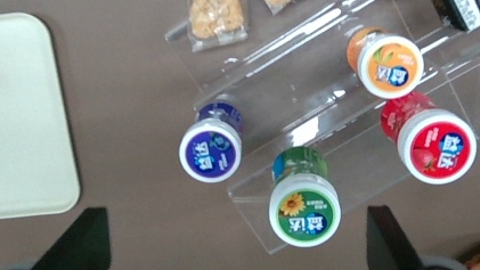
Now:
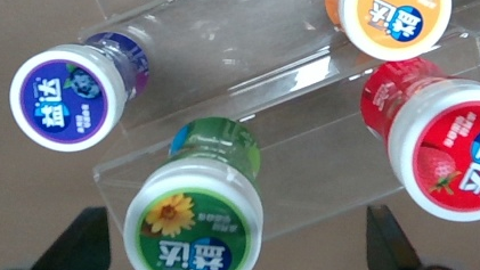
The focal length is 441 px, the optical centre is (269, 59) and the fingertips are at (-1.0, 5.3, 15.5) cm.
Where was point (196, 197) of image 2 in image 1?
[304, 193]
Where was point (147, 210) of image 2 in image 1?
[280, 204]
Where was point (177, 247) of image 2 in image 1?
[298, 221]
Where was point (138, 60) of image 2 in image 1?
[237, 118]
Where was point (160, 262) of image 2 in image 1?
[290, 230]
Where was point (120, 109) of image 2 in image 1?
[241, 153]
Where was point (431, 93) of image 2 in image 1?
[414, 120]
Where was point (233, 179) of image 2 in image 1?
[319, 181]
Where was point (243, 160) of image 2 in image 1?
[319, 169]
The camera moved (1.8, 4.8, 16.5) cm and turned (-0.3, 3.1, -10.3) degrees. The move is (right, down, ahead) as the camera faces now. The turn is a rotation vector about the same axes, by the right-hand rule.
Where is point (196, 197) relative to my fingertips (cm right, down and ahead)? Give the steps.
Match in image 1: (304, 193)
Lens distortion: small
Without the rotation = (304, 193) rotated by (0.3, -3.1, 10.3) degrees = (256, 192)
Shift in x = 256 - 196 = 60 px
Pixels from centre = 256 - 269 = -13 px
Depth = (focal length * move right - pixels from centre * move ahead) / shift = (441 * 1.8 - (-13) * 16.5) / 60 = (793.8 - (-214.5)) / 60 = 1008.3 / 60 = 16.8 cm
Right of the camera = (x - centre x) * depth / focal length = (196 - 269) * 16.8 / 441 = -2.8 cm
Down from the camera = (y - centre y) * depth / focal length = (197 - 59) * 16.8 / 441 = 5.3 cm
From the fingertips = (right, down, depth) - fingertips = (-2.8, 5.3, 16.8) - (-1.0, 5.3, 15.5) = (-1.8, 0.0, 1.3) cm
Between the fingers? maybe
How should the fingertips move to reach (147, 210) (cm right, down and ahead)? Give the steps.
Match in image 1: (280, 204)
Lens distortion: small
Without the rotation = (280, 204) rotated by (0.3, -3.1, 10.3) degrees = (230, 199)
Shift in x = 230 - 147 = 83 px
Pixels from centre = 230 - 269 = -39 px
Depth = (focal length * move right - pixels from centre * move ahead) / shift = (441 * 1.8 - (-39) * 16.5) / 83 = (793.8 - (-643.5)) / 83 = 1437.3 / 83 = 17.3 cm
Right of the camera = (x - centre x) * depth / focal length = (147 - 269) * 17.3 / 441 = -4.8 cm
Down from the camera = (y - centre y) * depth / focal length = (210 - 59) * 17.3 / 441 = 5.9 cm
From the fingertips = (right, down, depth) - fingertips = (-4.8, 5.9, 17.3) - (-1.0, 5.3, 15.5) = (-3.8, 0.6, 1.8) cm
Between the fingers? no
